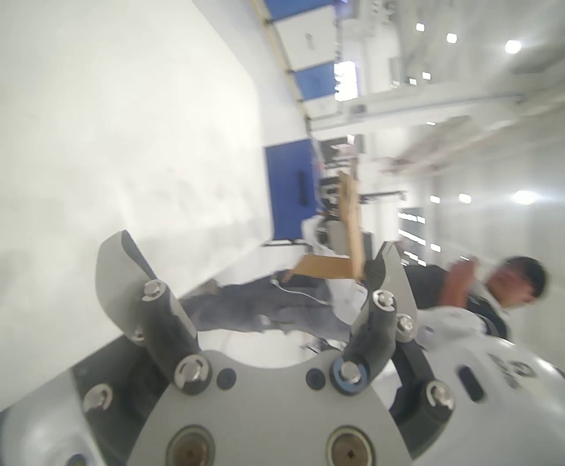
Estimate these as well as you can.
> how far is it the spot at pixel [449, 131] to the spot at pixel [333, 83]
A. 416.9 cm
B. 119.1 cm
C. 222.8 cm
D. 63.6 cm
A
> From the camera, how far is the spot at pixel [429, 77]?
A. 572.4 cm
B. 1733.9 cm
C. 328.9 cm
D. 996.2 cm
A
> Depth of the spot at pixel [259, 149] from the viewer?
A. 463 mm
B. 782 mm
B
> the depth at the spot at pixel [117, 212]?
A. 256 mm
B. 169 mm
A
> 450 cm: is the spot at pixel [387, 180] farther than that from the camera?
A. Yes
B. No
A
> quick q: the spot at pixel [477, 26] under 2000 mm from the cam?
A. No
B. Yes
A
